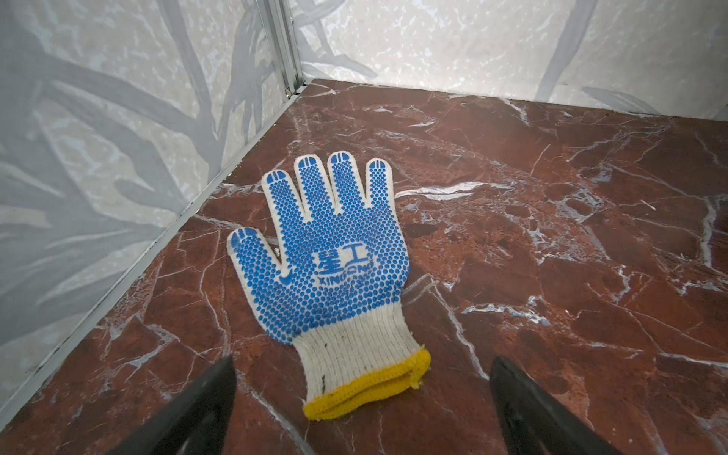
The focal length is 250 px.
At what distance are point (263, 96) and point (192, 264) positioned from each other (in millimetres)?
300

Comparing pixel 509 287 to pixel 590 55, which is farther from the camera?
pixel 590 55

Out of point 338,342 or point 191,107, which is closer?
point 338,342

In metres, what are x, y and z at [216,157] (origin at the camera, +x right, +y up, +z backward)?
(-0.198, 0.087, -0.346)

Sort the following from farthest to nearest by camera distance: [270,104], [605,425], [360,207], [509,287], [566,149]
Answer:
[270,104] → [566,149] → [360,207] → [509,287] → [605,425]

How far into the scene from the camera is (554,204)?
22.9 cm

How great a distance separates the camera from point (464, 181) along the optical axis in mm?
251

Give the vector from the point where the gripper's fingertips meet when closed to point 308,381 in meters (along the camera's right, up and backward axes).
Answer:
(-0.030, -0.033, -0.053)

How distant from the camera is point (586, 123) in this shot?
299 mm

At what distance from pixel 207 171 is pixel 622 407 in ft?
1.413

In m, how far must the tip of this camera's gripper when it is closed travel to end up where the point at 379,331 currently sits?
0.070

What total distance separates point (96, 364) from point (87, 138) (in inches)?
6.90

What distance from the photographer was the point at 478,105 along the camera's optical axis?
33.3 centimetres

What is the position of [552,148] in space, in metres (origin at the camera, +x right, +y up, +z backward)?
(0.205, 0.079, -0.275)

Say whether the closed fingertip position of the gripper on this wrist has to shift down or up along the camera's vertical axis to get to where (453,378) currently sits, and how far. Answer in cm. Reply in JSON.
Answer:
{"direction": "down", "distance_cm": 3.4}

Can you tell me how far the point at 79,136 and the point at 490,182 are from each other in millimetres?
366

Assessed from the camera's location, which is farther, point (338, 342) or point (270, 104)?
point (270, 104)

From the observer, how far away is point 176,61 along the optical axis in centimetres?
27.4

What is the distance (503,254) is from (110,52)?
370mm

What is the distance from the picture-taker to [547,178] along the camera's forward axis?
0.818 feet

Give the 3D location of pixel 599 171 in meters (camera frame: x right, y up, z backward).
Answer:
(0.233, 0.051, -0.251)

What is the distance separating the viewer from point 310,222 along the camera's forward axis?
0.222m

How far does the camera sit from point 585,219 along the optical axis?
21.7 centimetres

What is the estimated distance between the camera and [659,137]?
0.276 m

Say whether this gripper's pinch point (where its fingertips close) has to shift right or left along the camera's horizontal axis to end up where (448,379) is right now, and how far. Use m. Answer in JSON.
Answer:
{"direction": "right", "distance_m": 0.052}

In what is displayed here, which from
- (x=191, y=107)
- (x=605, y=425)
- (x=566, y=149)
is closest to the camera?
(x=605, y=425)

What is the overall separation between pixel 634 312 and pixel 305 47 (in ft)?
1.609
